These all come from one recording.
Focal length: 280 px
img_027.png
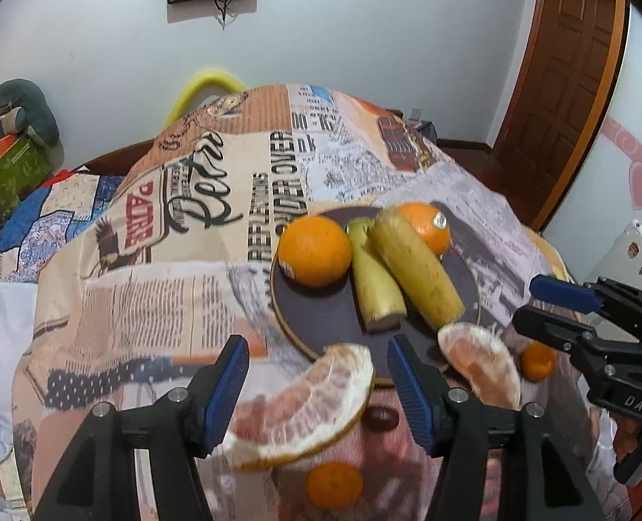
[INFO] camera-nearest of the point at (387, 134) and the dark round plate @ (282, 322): the dark round plate @ (282, 322)
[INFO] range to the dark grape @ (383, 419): 7in
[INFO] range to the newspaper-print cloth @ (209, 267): 10in
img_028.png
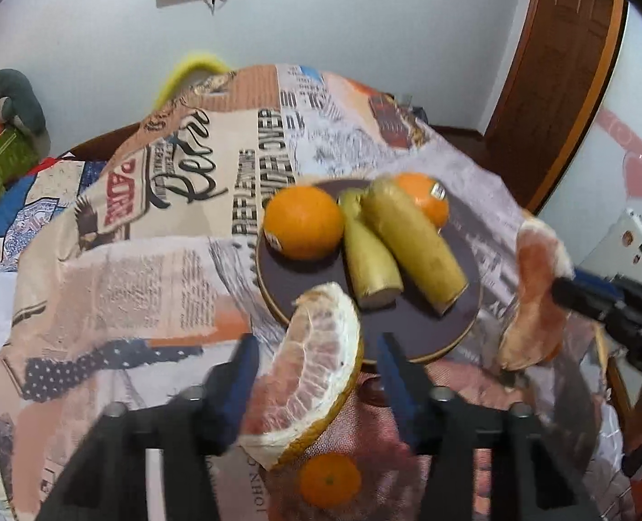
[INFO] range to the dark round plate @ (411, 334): 8in
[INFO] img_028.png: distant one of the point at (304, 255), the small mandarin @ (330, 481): the point at (304, 255)
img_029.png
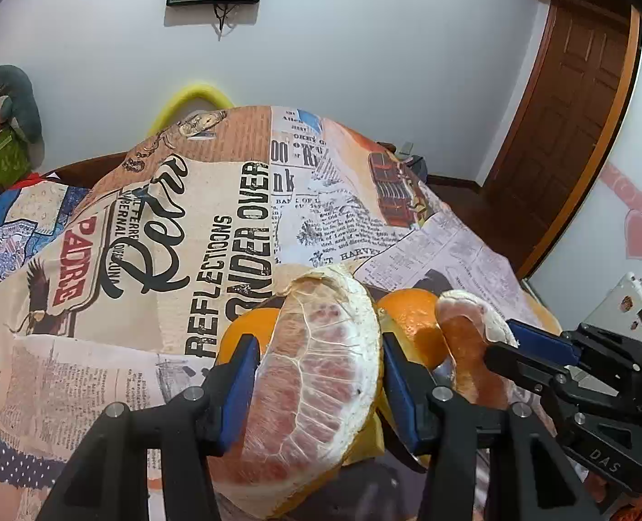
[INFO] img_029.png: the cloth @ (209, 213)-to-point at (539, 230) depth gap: 48in
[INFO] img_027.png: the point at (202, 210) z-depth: 13in
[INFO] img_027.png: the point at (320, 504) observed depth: 5in
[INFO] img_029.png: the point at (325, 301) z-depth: 4in
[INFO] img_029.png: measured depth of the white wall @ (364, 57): 45in
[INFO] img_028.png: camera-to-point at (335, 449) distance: 5in
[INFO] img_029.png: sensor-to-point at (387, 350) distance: 4in
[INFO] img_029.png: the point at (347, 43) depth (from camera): 42in
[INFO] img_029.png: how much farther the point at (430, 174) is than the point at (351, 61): 29in
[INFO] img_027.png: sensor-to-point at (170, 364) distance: 7in
